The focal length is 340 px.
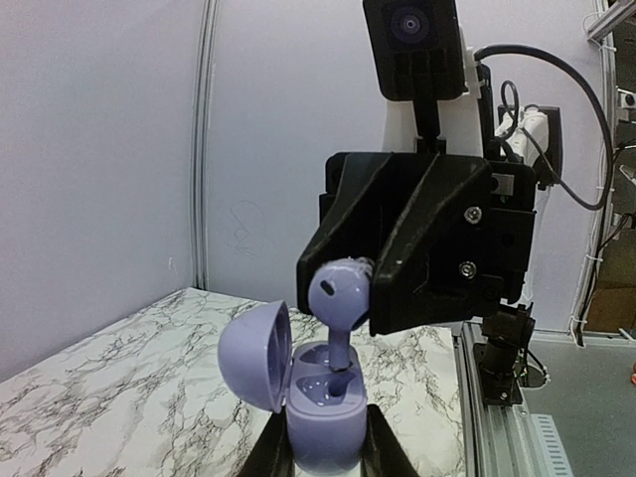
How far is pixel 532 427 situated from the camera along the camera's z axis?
37.7 cm

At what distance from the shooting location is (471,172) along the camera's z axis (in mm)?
108

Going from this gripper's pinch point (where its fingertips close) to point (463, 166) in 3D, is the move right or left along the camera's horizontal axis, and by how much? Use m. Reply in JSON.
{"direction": "right", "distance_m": 0.049}

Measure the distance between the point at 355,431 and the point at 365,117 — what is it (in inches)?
28.99

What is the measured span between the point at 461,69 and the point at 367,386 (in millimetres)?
487

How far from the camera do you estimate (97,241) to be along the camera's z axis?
592 mm

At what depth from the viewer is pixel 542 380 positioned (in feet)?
1.60

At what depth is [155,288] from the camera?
77.7cm

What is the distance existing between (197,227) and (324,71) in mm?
539

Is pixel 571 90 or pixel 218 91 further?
pixel 218 91

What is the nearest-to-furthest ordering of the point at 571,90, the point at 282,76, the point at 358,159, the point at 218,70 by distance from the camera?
the point at 358,159
the point at 571,90
the point at 282,76
the point at 218,70

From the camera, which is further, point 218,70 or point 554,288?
point 218,70

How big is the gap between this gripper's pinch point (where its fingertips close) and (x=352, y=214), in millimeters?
64

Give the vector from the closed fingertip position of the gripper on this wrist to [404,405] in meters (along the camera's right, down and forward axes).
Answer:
(0.119, 0.185, 0.357)

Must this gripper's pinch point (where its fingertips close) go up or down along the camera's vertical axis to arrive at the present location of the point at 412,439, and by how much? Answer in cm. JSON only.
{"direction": "down", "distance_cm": 20.2}

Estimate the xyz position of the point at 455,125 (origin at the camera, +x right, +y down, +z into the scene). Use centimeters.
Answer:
(6.1, -5.5, 14.1)

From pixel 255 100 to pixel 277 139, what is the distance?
0.12 meters

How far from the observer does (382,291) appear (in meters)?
0.07

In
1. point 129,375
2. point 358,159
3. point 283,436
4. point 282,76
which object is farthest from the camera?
point 282,76

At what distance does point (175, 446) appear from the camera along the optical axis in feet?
1.12

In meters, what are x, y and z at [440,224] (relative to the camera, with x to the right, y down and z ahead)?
(0.034, -0.006, 0.094)

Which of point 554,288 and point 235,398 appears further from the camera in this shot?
point 554,288

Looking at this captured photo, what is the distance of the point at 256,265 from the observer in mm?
887

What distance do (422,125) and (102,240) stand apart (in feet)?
2.28

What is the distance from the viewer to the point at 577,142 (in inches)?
22.74

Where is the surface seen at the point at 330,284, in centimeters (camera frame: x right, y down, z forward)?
(0.1, 0.9, 7.7)

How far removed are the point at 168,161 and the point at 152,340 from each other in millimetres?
446
